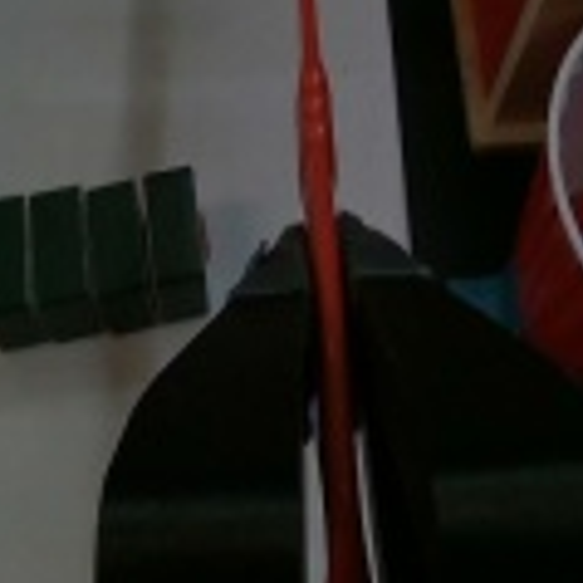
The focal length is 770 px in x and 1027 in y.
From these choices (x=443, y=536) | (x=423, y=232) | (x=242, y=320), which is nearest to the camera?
(x=443, y=536)

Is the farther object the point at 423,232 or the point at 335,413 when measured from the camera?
the point at 423,232

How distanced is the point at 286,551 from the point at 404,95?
321 mm

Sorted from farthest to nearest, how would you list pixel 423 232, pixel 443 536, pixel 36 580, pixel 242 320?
pixel 423 232 → pixel 36 580 → pixel 242 320 → pixel 443 536

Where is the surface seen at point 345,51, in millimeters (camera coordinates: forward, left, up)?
(379, -27, 91)

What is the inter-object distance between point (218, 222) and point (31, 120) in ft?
0.322

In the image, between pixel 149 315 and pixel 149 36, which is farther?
pixel 149 36

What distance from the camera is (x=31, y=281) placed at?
0.301m

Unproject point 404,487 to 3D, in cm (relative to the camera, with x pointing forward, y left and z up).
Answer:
(8.7, -1.2, -1.6)

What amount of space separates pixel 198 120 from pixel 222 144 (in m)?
0.016

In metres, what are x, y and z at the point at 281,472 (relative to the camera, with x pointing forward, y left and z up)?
(0.077, 0.001, -0.013)

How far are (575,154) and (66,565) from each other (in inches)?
9.17

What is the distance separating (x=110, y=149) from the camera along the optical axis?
35.8 centimetres

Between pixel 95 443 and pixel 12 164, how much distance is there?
108 mm

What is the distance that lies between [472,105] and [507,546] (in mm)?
306

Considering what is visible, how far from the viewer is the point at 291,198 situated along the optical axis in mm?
356

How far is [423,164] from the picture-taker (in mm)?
365

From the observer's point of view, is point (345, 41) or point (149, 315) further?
point (345, 41)

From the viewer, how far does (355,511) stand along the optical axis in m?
0.103

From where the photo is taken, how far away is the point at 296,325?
103 millimetres

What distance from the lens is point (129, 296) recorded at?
1.007 ft

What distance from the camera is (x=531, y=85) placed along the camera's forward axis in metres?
0.328

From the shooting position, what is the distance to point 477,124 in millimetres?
357
